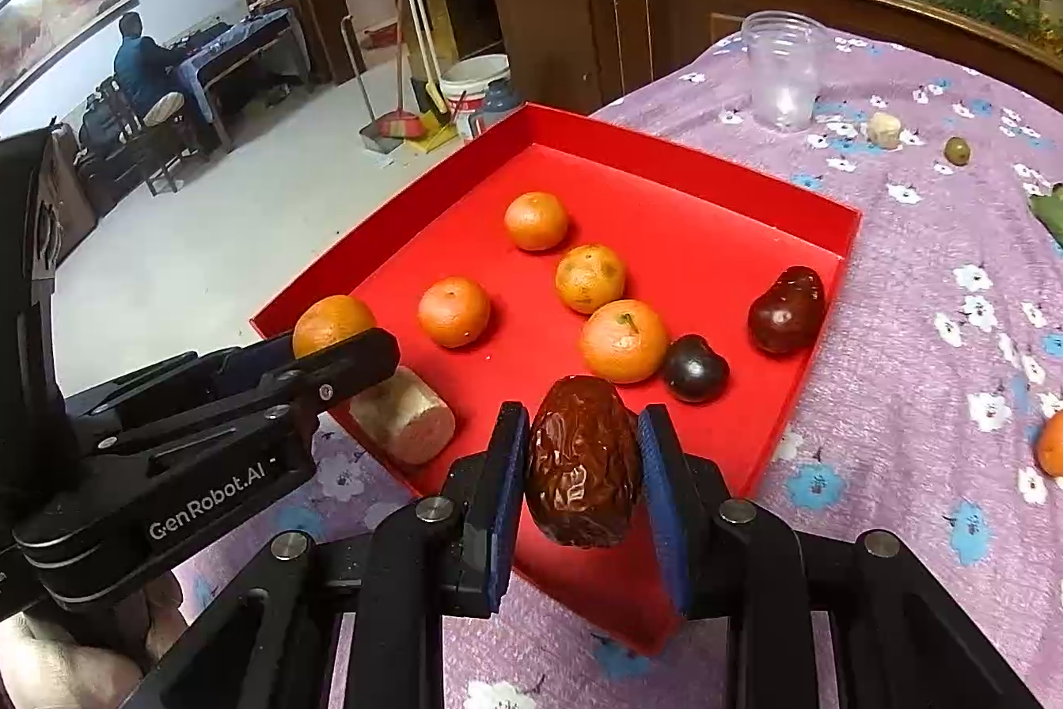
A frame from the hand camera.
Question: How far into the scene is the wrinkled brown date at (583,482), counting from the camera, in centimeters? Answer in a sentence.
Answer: Looking through the camera, the wrinkled brown date at (583,482) is about 9.9 cm away.

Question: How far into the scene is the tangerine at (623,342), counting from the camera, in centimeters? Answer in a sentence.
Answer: Looking through the camera, the tangerine at (623,342) is about 19.4 cm away.

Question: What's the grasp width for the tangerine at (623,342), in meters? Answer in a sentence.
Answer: To grasp the tangerine at (623,342), the gripper must open about 0.036 m.

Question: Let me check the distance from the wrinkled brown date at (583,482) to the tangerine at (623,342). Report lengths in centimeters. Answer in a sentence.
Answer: The actual distance between the wrinkled brown date at (583,482) and the tangerine at (623,342) is close to 9.8 cm.

